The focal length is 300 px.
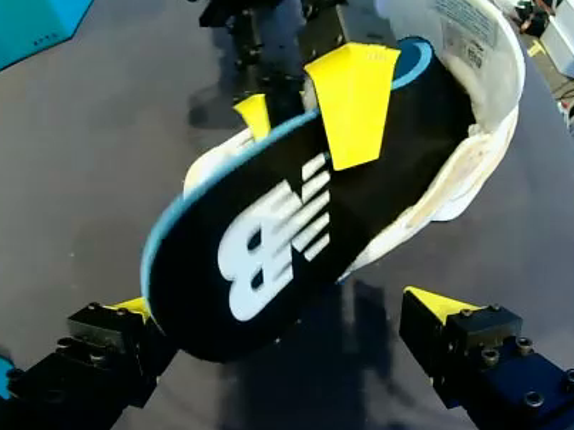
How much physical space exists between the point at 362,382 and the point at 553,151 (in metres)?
0.308

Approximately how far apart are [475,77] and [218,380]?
0.235 m

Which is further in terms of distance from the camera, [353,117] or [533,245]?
[533,245]

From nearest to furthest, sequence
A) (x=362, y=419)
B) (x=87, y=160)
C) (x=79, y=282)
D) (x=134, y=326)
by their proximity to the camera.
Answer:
(x=134, y=326), (x=362, y=419), (x=79, y=282), (x=87, y=160)

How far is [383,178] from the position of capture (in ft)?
0.372

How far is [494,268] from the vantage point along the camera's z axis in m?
0.203

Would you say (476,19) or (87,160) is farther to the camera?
(87,160)

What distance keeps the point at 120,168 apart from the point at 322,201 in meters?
0.204

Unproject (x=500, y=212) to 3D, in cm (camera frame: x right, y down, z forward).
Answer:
(18.6, 0.4, 21.6)

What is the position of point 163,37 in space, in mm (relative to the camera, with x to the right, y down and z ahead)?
(-142, -193, 273)

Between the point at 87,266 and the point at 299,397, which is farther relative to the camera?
the point at 87,266

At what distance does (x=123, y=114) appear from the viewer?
0.802 feet

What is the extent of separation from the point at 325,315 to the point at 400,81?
0.155 meters

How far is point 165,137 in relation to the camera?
0.237 m

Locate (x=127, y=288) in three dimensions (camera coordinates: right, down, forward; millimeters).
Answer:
(-120, 59, 202)

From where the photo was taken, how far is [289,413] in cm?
17.9

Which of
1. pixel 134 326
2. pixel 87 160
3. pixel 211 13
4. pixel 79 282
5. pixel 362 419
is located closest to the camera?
pixel 134 326

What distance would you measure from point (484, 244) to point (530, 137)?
14.6 cm

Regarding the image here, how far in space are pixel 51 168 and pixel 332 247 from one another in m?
0.281

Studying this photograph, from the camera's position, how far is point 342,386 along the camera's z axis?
184mm

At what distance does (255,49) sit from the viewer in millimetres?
116

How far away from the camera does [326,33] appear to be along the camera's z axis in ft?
0.249

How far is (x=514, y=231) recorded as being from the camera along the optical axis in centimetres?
21.1
